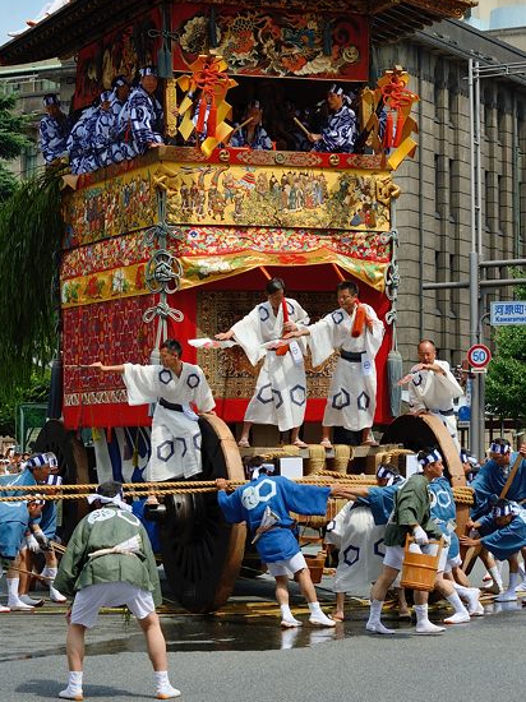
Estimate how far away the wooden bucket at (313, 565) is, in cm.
1600.0
